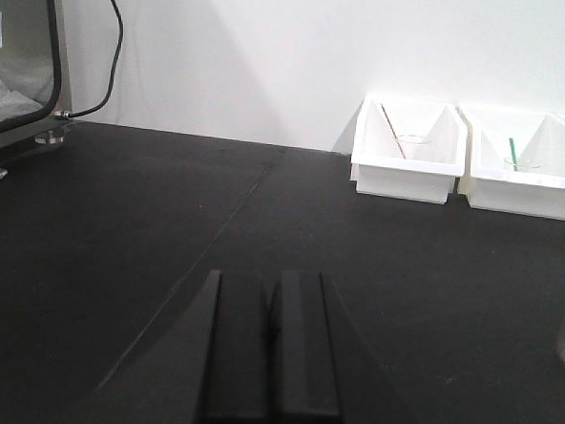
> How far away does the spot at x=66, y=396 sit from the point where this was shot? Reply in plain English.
Roughly 0.331 m.
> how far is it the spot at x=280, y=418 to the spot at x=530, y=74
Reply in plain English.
They're about 0.885 m apart.
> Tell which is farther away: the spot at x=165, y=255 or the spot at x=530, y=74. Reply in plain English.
I think the spot at x=530, y=74.
